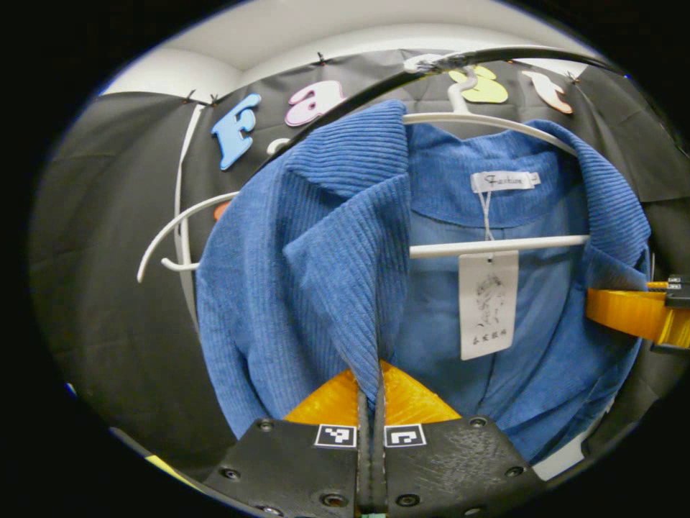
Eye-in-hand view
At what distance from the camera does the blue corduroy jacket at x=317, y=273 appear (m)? 0.10 m.
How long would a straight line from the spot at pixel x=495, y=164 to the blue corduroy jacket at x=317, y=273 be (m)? 0.15 m.
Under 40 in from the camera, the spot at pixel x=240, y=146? Yep.
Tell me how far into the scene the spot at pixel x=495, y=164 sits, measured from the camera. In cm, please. 12 cm.
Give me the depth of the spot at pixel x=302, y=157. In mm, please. 106 mm.
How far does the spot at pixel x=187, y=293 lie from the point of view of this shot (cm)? 67 cm.
